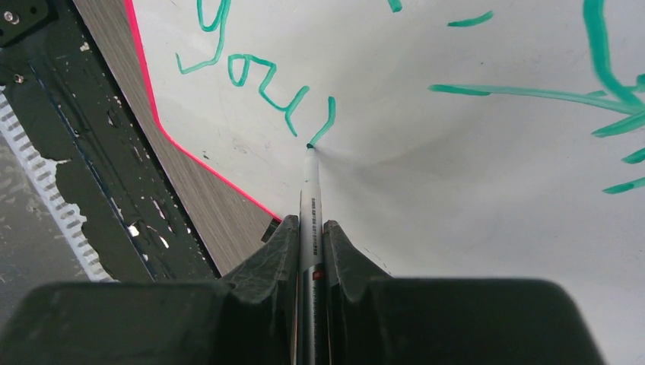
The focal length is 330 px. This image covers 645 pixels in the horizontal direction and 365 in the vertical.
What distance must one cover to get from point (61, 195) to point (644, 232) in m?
0.430

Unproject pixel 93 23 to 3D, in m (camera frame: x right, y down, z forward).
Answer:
(-0.207, -0.150, 0.298)

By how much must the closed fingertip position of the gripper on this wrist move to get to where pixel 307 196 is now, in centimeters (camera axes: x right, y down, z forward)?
(-0.2, -1.4, 0.0)

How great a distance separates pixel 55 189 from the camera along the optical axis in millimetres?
327

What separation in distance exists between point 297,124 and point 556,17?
11.8 cm

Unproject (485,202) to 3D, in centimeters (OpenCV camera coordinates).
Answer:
(7.5, 0.7, 14.7)

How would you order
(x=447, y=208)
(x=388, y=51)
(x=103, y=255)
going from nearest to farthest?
(x=388, y=51) < (x=447, y=208) < (x=103, y=255)

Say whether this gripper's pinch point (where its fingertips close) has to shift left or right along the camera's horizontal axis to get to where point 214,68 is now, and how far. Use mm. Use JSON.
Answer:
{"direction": "left", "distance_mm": 54}

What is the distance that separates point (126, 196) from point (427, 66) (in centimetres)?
31.3

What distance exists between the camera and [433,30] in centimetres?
10.4

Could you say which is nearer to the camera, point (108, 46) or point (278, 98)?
point (278, 98)

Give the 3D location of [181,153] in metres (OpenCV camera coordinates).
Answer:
(-0.130, -0.032, 0.310)

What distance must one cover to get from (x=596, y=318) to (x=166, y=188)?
0.332 meters

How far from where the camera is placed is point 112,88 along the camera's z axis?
307 mm

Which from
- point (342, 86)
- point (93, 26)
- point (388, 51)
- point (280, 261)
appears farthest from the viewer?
point (93, 26)

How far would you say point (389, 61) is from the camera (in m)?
0.121

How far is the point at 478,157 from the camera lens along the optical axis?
0.430 feet

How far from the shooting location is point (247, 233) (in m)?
0.317

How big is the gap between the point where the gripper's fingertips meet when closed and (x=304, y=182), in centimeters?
2.2

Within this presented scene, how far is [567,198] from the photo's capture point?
4.85 inches

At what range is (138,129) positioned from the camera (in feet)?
1.021

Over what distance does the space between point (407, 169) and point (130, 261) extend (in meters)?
0.304

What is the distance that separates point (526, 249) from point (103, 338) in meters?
0.172

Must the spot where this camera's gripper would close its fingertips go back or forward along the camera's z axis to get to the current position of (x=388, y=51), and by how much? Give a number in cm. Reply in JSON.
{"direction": "back", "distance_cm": 3.1}

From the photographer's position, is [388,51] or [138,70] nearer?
[388,51]

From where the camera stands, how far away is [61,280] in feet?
1.130
